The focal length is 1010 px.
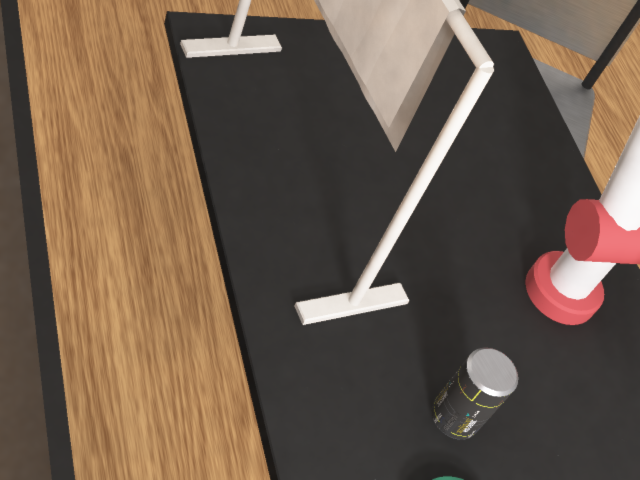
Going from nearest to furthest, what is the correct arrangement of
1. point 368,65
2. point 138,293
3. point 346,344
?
1. point 368,65
2. point 346,344
3. point 138,293

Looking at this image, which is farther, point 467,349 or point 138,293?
point 138,293

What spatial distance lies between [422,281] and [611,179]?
0.951 ft

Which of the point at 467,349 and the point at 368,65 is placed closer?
the point at 368,65

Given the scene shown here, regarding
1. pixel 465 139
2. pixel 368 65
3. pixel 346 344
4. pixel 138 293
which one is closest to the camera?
pixel 368 65

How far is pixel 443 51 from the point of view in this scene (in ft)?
3.597

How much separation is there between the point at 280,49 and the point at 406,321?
51.5 centimetres

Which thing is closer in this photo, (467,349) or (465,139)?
(467,349)

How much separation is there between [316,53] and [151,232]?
0.977m

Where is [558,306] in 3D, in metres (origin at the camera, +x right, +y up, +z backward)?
(0.334, -0.093, -1.411)

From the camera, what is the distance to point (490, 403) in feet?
3.910

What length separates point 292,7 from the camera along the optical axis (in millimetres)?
3160

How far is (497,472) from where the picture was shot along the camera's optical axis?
1256mm

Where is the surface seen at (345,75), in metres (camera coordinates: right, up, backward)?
(0.041, 0.265, -1.625)

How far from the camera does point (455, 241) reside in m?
1.473

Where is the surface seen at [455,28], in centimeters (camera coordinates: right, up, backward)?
(13.9, 21.8, -103.8)

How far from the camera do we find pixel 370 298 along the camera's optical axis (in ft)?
4.424

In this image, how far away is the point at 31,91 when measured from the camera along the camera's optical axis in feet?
8.663

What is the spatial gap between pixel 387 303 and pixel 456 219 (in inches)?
8.64

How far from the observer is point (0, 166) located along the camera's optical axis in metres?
1.299

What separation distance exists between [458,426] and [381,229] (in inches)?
12.97

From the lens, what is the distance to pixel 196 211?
8.392 ft

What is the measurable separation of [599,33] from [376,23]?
4.773ft
